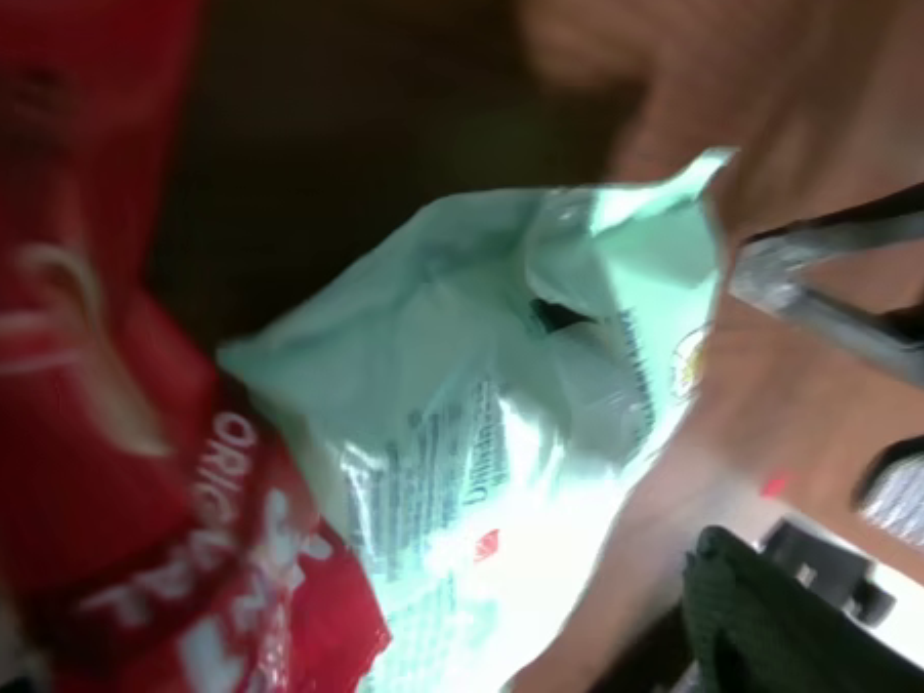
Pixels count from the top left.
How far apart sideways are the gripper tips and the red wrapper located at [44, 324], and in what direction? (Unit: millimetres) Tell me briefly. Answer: Roughly 38mm to the left for the red wrapper located at [44, 324].
